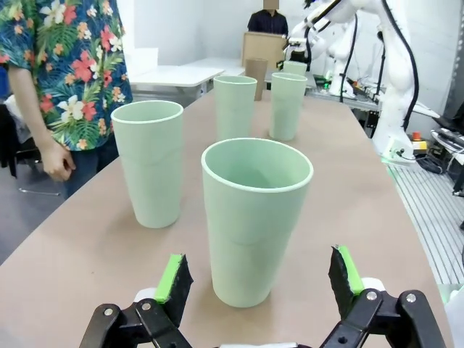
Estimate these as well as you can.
Q: Teleop here, how wide is the green cup so I can set the jaws?
A: roughly 73 mm
Q: So how far away from us is the green cup in this picture?
A: roughly 180 mm
